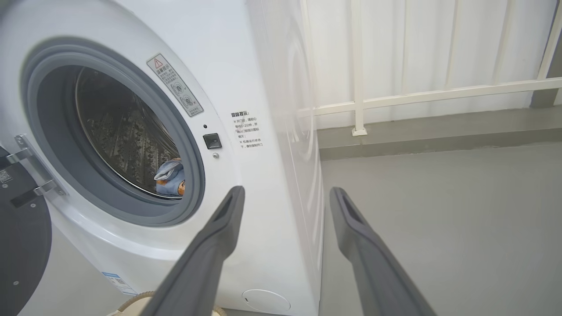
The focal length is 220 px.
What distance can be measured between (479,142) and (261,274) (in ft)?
3.345

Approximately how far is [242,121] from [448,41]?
1027 millimetres

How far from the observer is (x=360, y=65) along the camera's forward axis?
35.62 inches

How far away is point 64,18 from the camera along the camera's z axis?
239mm

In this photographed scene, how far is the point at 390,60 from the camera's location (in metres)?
0.907

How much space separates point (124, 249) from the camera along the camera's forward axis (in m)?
0.458

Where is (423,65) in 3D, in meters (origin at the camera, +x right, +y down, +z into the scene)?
(0.621, -0.400, 0.891)

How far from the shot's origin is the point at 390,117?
108.1 cm

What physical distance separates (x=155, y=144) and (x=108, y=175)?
0.675 feet

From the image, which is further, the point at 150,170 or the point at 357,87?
the point at 357,87

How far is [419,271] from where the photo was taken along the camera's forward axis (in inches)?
19.96

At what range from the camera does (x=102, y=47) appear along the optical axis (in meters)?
0.253

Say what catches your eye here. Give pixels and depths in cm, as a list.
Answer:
- steel drum [126, 131]: 58.7 cm
- white railing [417, 95]: 90.5 cm

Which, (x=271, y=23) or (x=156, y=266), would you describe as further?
(x=156, y=266)

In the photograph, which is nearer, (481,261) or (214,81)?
(214,81)

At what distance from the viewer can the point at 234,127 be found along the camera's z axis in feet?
0.840

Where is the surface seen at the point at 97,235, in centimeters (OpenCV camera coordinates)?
(-40.0, 17.0, 45.4)

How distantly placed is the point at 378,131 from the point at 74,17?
1.091m
